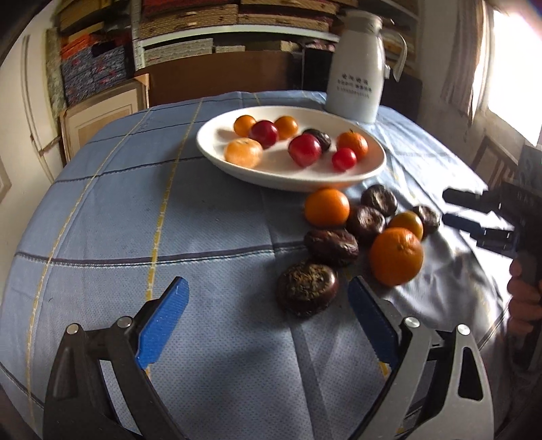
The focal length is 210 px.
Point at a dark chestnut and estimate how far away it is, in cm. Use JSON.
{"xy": [307, 286], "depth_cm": 12.6}
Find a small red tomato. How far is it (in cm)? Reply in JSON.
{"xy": [343, 159], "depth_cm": 23.2}
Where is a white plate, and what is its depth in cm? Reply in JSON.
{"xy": [285, 177], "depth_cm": 17.6}
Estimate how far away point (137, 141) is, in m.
0.327
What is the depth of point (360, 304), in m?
0.090
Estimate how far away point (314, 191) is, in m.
0.184
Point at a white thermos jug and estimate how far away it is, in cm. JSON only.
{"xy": [358, 72], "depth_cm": 34.5}
